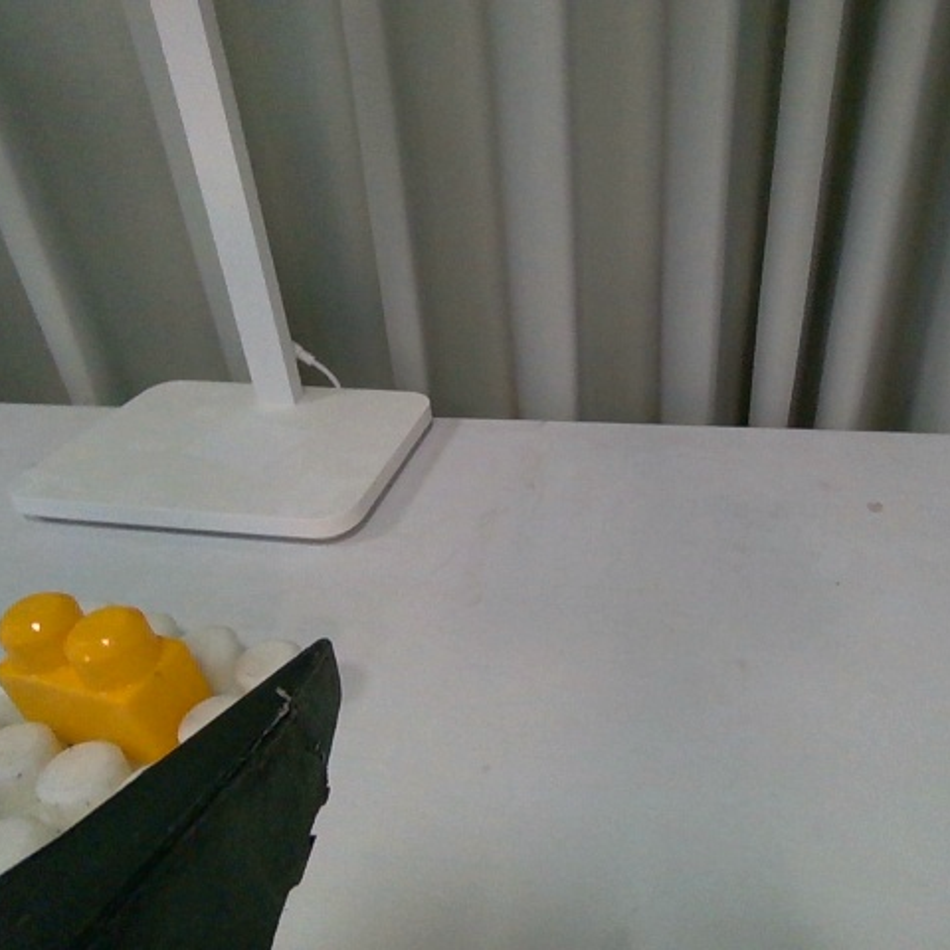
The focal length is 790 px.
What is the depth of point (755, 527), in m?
0.428
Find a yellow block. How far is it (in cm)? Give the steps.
Location: (95, 673)
Opposite edges: (3, 615), (178, 723)
Size in the image = √((178 − 3)² + (723 − 615)²) = 206 px
True size ≈ 6.7 cm
Distance from the camera = focal length × true size ÷ size in the image = 790 × 6.7 ÷ 206 = 25.7 cm
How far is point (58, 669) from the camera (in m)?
0.260
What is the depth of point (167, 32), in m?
0.402
